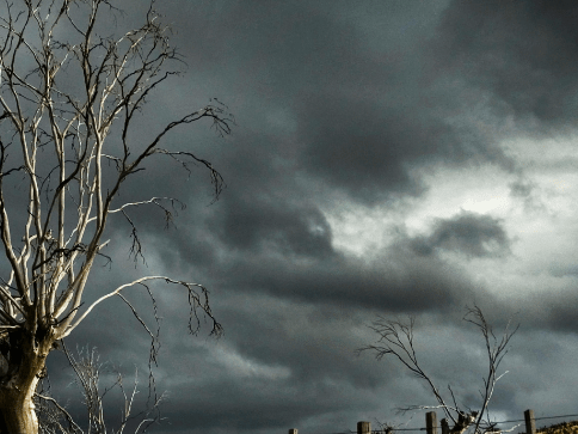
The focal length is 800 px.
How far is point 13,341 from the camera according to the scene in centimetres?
1682

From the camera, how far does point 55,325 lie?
17.0 m

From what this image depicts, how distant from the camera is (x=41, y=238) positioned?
55.8 ft

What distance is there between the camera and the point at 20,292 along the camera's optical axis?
53.6 ft

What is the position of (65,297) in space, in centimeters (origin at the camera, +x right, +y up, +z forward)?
(-501, -179, 1745)

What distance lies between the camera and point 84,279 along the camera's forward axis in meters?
17.7

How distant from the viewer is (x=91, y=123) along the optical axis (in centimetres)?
1847

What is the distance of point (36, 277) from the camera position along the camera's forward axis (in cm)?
1614

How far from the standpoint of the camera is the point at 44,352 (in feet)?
54.3

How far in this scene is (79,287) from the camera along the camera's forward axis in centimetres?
1769
